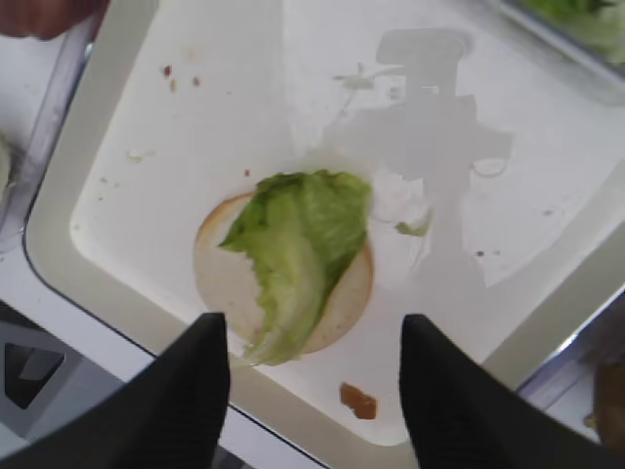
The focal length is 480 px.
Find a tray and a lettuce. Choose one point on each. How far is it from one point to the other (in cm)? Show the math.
Tray: pixel (424, 88), depth ≈ 21.3 cm
Lettuce: pixel (300, 229), depth ≈ 21.0 cm
Difference in the image plane ≈ 8.4 cm
Depth difference = 21.3 − 21.0 = 0.3 cm
Total distance = √(difference in the image plane² + depth difference²) = √(8.4² + 0.3²) = 8.4 cm
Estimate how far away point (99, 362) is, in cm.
31.5
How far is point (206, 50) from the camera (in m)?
0.23
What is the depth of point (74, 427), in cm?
7.1
